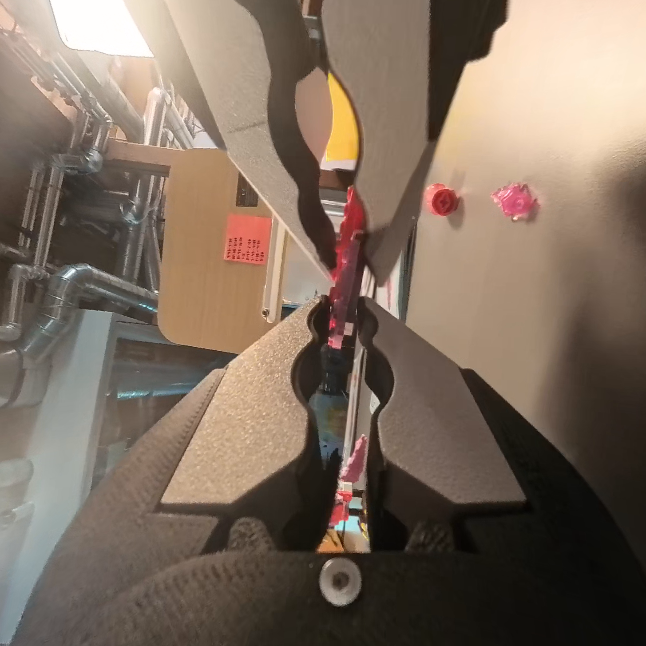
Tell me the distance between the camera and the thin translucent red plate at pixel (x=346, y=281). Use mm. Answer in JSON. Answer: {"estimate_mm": 122}
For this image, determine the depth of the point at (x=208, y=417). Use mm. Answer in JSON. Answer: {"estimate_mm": 82}
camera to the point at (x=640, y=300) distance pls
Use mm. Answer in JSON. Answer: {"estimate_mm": 77}
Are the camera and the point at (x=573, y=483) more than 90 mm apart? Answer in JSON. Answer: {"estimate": false}
